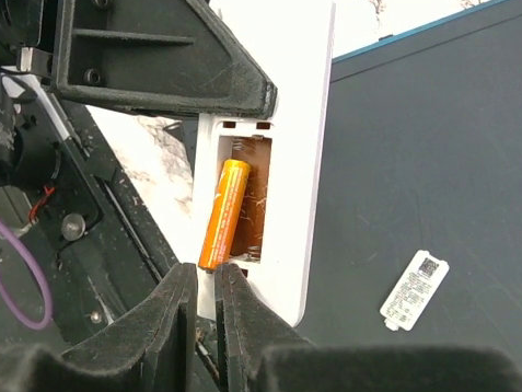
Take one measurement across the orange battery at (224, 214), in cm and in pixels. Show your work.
Real size ≈ 4.0 cm
Edge pixels: (211, 269), (238, 161)
Size in the image = sqrt((238 - 211)^2 + (269 - 161)^2) = 111 px
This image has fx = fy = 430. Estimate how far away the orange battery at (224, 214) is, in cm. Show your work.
Distance from the camera = focal length * real size / size in the image = 430 * 4.0 / 111 = 15.5 cm
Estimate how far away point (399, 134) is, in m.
0.333
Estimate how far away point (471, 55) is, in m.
0.323
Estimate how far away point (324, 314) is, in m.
0.332
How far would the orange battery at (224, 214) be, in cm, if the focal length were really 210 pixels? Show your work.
Distance from the camera = focal length * real size / size in the image = 210 * 4.0 / 111 = 7.6 cm
